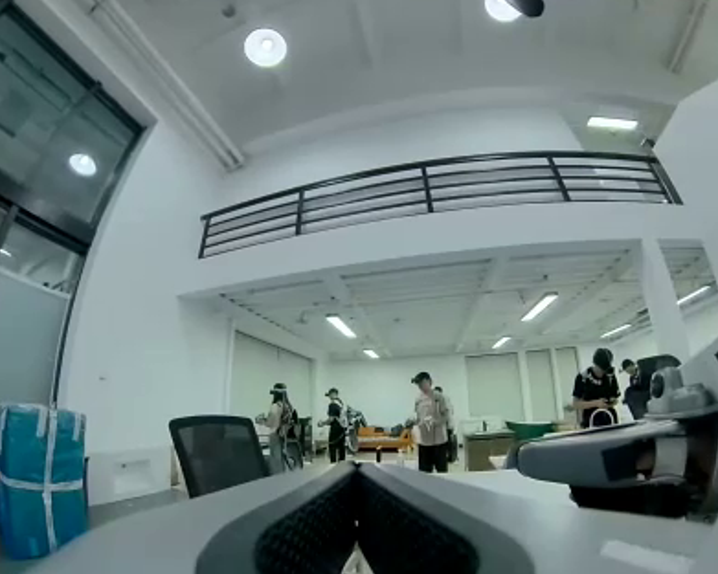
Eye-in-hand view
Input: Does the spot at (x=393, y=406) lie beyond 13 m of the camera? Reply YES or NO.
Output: NO
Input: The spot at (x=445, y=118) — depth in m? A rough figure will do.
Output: About 3.5 m
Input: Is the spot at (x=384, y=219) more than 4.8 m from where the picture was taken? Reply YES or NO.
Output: NO
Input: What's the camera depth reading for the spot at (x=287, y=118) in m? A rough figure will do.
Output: About 3.8 m
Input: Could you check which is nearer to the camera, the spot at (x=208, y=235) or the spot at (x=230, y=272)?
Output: The spot at (x=230, y=272)
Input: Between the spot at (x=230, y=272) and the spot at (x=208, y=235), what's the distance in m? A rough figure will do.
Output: About 1.0 m
